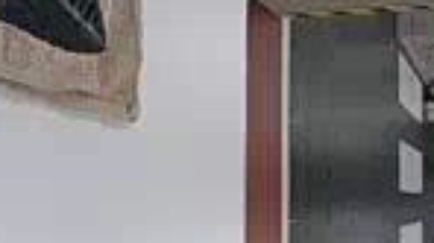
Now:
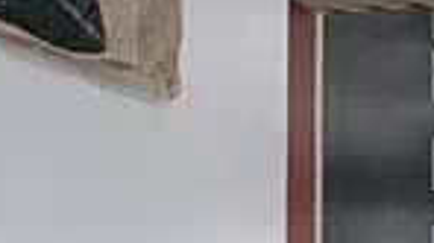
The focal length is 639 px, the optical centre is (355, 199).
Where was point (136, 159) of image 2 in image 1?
[98, 178]
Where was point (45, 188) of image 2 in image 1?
[12, 209]
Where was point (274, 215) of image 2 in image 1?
[233, 226]
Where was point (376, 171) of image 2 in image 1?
[343, 173]
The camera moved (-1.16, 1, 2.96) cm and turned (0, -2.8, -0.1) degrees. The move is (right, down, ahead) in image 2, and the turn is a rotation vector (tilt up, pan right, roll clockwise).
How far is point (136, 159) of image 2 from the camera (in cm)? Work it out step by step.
In image 1: (98, 178)
Lens distortion: small
With the camera's turn undone = (98, 178) rotated by (0, 2.8, 0.1) degrees = (134, 178)
Parallax in y = 178 - 159 = 19 px
Pixels from centre = 178 - 199 = -21 px
Depth = (focal length · move down - pixels from centre · move ahead) / parallax = (639 · 1 - (-21) · 2.96) / 19 = (639 - (-62.16)) / 19 = 701.16 / 19 = 36.9 cm
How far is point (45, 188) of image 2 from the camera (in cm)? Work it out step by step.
In image 1: (12, 209)
Lens distortion: small
With the camera's turn undone = (12, 209) rotated by (0, 2.8, 0.1) degrees = (51, 208)
Parallax in y = 208 - 188 = 20 px
Pixels from centre = 208 - 199 = 9 px
Depth = (focal length · move down - pixels from centre · move ahead) / parallax = (639 · 1 - 9 · 2.96) / 20 = (639 - 26.64) / 20 = 612.36 / 20 = 30.6 cm
